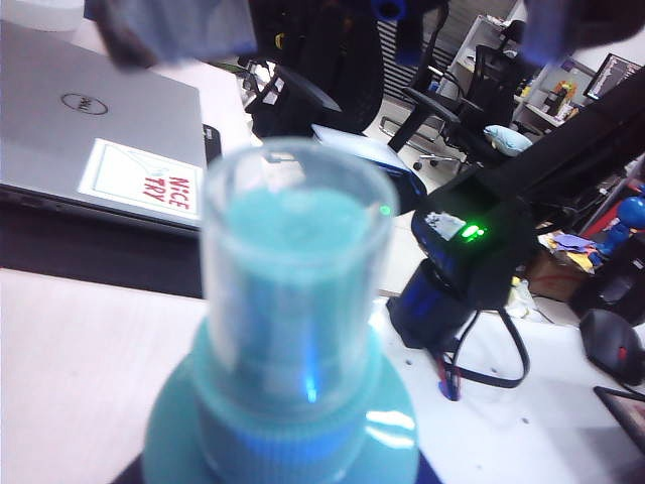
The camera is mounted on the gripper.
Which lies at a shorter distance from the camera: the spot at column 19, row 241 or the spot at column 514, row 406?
The spot at column 19, row 241.
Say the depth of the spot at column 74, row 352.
251 millimeters.
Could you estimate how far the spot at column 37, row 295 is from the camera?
270 millimeters.
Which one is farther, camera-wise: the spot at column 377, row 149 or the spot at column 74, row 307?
The spot at column 377, row 149.
